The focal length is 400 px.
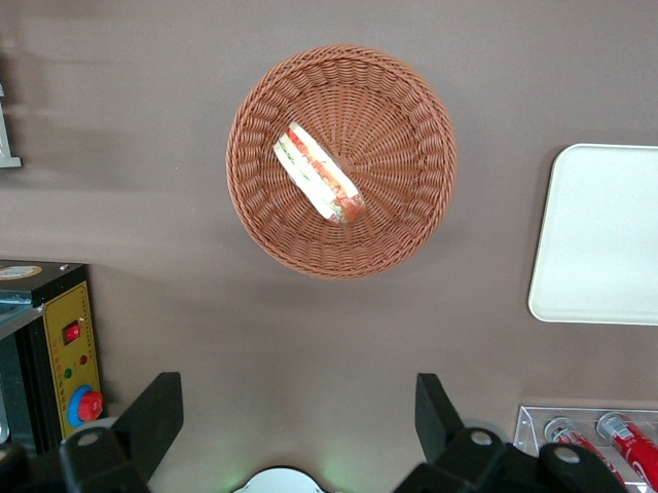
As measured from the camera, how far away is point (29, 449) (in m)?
0.518

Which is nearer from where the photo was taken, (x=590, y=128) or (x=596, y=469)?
(x=596, y=469)

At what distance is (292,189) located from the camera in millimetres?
554

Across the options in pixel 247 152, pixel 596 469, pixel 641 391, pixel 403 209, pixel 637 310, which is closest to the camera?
pixel 596 469

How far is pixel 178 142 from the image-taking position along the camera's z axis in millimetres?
552

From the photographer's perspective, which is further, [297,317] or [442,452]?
[297,317]

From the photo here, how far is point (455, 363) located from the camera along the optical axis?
2.096 feet

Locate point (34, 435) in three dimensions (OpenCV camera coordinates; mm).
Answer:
(-385, 239, 515)

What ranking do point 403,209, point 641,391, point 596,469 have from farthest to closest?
point 641,391 → point 403,209 → point 596,469

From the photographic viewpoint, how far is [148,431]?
0.121 metres

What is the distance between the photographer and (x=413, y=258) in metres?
0.592

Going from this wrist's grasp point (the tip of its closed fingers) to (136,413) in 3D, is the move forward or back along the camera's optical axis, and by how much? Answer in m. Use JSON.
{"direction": "back", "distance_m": 0.045}

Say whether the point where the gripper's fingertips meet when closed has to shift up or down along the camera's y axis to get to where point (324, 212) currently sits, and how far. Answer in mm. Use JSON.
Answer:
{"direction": "up", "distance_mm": 97}

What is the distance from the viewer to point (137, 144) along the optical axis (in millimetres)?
553

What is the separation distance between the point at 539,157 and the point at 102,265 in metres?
0.656

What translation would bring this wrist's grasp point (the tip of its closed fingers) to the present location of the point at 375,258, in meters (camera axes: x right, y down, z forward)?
(0.073, -0.044, 0.388)

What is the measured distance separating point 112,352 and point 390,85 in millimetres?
585

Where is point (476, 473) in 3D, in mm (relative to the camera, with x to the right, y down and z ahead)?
(33, 50, 90)

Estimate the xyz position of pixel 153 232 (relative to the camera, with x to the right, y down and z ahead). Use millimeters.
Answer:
(-263, -28, 587)

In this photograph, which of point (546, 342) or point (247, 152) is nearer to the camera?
point (247, 152)

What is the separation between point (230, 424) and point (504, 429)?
464 millimetres

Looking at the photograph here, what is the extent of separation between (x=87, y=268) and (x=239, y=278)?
23.1 centimetres

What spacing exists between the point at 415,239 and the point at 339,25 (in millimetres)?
294

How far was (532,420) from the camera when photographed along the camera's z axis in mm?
656

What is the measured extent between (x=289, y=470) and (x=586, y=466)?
0.685 m

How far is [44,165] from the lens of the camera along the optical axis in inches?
22.16

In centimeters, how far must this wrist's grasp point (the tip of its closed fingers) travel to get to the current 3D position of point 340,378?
51.0
